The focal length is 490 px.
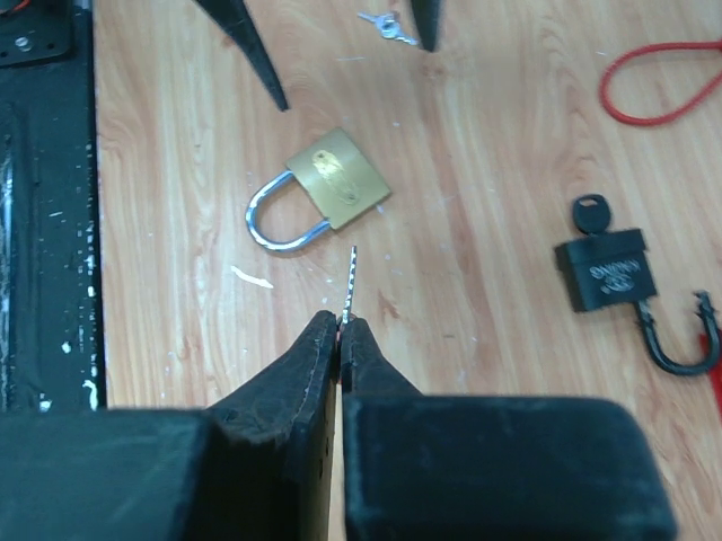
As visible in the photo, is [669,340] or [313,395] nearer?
[313,395]

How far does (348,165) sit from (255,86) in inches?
4.41

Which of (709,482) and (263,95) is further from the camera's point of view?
(263,95)

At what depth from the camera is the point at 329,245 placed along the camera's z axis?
35.4cm

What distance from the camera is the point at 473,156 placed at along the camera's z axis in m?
0.366

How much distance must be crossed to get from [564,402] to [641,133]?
400mm

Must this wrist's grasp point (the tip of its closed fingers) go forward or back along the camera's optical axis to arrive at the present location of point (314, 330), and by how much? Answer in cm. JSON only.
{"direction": "back", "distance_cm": 2.4}

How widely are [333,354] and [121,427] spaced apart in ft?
0.259

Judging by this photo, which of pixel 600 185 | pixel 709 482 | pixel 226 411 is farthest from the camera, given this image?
pixel 600 185

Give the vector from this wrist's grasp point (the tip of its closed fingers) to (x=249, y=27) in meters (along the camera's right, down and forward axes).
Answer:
(-0.035, -0.106, 0.026)

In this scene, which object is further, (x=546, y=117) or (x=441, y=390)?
(x=546, y=117)

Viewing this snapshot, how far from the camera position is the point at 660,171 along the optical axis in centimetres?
35.6

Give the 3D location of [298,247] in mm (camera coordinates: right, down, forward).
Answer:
(-45, -17, 349)

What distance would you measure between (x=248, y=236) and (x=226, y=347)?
8.3 centimetres

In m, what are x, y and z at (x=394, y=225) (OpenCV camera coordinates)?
(0.024, -0.033, 0.355)

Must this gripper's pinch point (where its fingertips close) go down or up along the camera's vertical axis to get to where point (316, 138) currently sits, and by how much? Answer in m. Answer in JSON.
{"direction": "up", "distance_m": 0.120}

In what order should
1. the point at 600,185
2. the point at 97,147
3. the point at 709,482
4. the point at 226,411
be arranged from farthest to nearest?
the point at 97,147
the point at 600,185
the point at 709,482
the point at 226,411

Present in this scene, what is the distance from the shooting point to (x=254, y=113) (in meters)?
0.385

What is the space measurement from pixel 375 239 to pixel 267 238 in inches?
3.07

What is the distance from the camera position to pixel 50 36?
40.3 centimetres

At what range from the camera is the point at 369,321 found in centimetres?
33.9

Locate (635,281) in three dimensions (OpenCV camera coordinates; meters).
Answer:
(0.178, 0.007, 0.313)

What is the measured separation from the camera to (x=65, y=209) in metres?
0.372

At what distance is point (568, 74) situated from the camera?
379 mm

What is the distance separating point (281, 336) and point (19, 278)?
204 mm

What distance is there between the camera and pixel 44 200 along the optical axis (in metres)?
0.374

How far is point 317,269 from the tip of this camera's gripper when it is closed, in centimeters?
20.3
